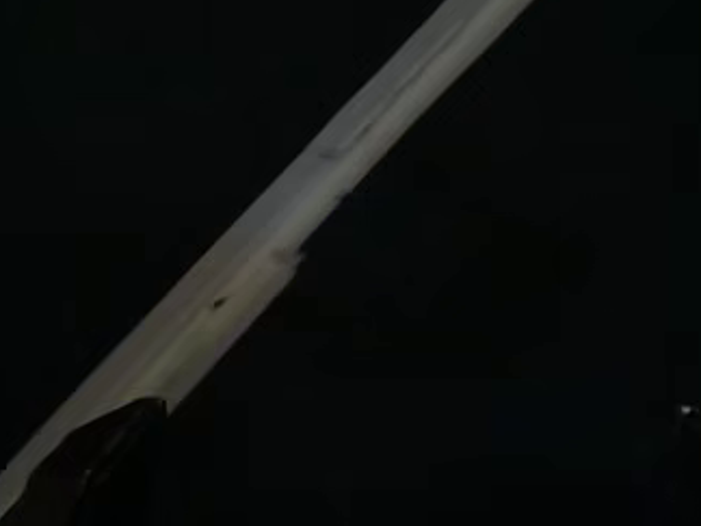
The range from the camera to the point at [11, 330] is 18 inches.
The point at [11, 330] lies at a distance from the point at [278, 291] of about 6 inches.
The distance between the lens and the point at [139, 100] is 20 inches.
The point at [526, 24] is at a depth of 19 inches.
The camera's distance to the point at [208, 338] comes out to 17 inches.
The vector from the point at [474, 100] to the point at [139, 100] has a length of 7 inches.
